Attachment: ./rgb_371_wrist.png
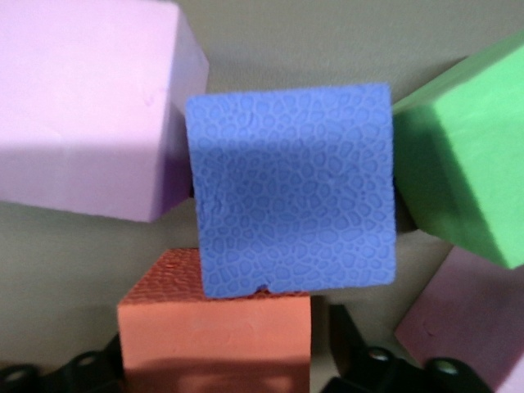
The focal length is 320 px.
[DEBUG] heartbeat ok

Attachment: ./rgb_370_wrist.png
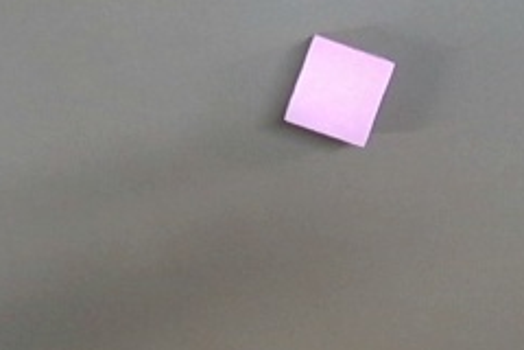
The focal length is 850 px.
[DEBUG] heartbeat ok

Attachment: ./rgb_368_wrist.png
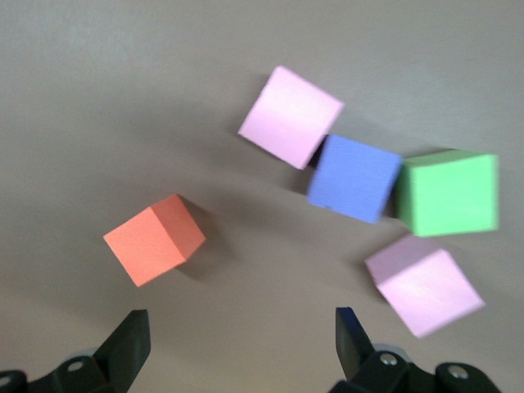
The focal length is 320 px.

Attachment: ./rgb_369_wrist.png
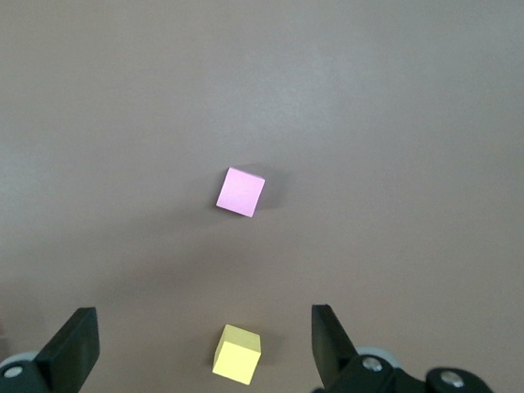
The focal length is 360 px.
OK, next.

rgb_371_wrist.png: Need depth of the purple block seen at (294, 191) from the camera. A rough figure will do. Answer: 0.09 meters, roughly.
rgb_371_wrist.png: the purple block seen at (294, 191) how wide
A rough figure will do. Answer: I'd say 0.06 meters.
